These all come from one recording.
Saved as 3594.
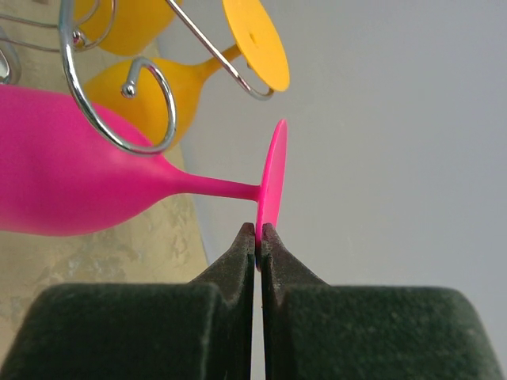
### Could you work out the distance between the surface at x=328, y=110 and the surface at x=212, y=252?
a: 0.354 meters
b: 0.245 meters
a

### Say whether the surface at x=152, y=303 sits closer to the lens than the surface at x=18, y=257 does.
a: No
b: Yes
b

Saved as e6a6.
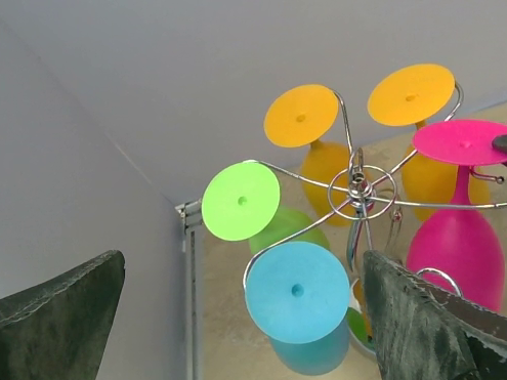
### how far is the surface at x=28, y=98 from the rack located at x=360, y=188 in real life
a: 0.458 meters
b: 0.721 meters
a

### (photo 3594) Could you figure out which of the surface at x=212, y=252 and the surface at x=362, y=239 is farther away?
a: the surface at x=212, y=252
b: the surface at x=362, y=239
a

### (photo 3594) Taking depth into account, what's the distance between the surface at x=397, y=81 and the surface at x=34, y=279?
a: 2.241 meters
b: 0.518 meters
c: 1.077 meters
b

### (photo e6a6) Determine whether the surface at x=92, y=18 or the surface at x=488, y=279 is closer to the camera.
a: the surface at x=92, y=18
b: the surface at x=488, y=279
b

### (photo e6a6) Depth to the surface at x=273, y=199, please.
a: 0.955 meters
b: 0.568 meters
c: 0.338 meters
c

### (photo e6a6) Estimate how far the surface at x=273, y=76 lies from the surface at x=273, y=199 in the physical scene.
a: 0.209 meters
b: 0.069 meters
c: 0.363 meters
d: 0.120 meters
c

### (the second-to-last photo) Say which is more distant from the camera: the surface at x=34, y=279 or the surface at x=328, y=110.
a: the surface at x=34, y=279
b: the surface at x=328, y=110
b

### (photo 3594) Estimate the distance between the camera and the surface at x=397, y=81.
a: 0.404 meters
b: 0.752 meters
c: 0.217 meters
a

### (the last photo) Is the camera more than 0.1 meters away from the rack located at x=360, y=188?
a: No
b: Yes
b

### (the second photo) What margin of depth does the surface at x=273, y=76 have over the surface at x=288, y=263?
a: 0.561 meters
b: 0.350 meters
b

